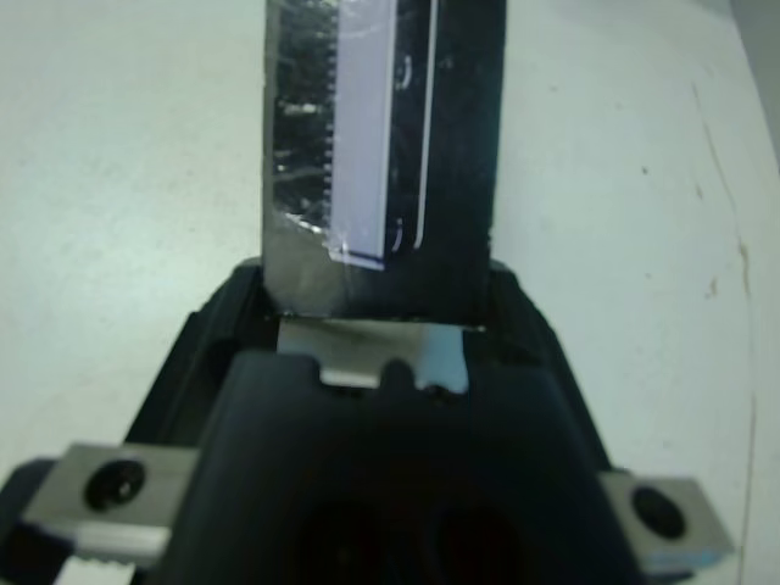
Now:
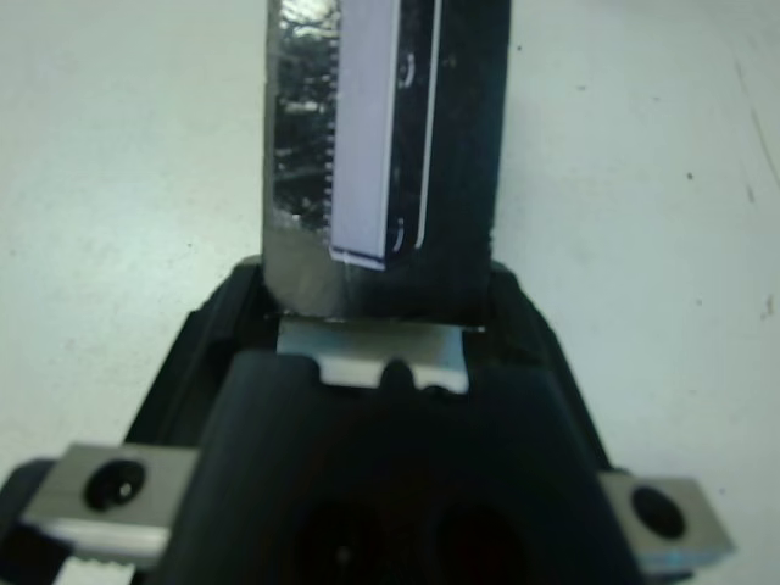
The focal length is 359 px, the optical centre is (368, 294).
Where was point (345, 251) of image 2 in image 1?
moved
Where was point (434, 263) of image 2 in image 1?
moved
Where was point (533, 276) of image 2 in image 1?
[502, 233]
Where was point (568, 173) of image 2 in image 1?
[538, 154]
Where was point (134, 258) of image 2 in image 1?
[153, 174]
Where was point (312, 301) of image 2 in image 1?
moved
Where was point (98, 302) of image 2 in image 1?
[116, 206]
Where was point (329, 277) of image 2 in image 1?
moved
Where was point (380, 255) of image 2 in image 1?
moved
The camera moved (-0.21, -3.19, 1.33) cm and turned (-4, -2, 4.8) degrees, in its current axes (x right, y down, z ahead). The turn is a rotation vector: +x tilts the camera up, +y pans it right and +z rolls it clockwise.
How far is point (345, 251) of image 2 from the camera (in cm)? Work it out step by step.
In image 1: it moved, so can't triangulate
Depth ≈ 8.8 cm
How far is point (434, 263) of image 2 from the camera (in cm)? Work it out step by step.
In image 1: it moved, so can't triangulate
Depth ≈ 8.7 cm
